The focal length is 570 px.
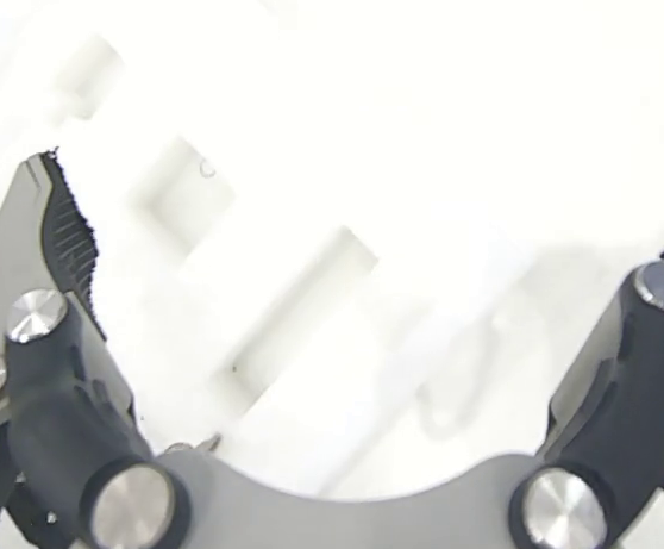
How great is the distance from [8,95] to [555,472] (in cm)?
35.2

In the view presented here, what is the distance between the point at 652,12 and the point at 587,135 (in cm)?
6.6

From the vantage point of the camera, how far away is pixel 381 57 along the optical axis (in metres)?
0.279

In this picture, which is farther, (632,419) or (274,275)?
(274,275)

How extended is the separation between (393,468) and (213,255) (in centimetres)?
13.2

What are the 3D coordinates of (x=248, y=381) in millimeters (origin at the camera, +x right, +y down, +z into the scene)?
(-40, 48, 282)

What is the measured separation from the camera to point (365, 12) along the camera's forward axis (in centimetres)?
28.0

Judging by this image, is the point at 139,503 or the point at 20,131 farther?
the point at 20,131

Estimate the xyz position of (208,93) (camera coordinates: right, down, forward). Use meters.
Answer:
(-0.066, -0.090, 0.282)

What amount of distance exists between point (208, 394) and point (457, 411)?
13.2 cm

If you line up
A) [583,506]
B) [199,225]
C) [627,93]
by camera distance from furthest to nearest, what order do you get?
[199,225], [627,93], [583,506]

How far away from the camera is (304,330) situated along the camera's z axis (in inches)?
10.70

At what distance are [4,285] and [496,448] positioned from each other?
0.231 metres

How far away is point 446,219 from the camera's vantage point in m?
0.239

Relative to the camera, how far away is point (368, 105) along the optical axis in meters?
0.283

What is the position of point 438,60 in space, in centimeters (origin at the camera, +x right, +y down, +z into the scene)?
(5.1, -10.5, 26.9)

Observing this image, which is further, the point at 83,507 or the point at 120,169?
the point at 120,169

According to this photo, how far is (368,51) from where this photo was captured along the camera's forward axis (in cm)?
28.1

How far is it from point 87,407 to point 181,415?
0.873 ft

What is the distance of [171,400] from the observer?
1.107 feet

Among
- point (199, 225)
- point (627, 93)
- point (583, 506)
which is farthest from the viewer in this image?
point (199, 225)

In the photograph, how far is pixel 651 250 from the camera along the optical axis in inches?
9.61

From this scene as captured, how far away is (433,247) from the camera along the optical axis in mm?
242
